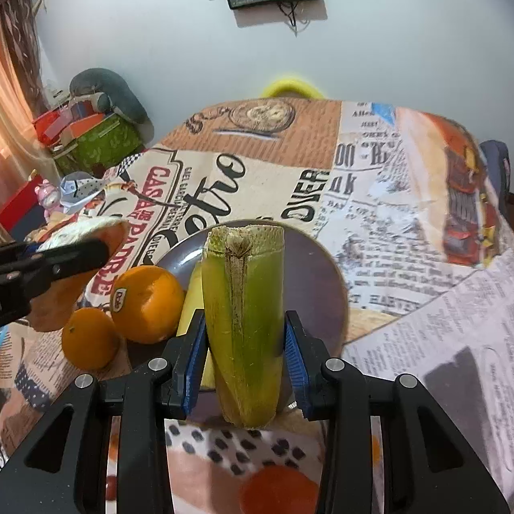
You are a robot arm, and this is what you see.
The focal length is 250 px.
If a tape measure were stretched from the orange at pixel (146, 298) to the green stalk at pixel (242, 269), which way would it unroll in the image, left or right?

right

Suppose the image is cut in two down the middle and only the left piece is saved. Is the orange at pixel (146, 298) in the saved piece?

yes

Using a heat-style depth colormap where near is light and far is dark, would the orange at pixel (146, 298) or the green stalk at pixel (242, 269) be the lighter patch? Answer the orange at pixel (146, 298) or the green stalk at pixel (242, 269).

the green stalk

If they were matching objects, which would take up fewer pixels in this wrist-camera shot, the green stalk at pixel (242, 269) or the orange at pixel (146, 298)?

the orange

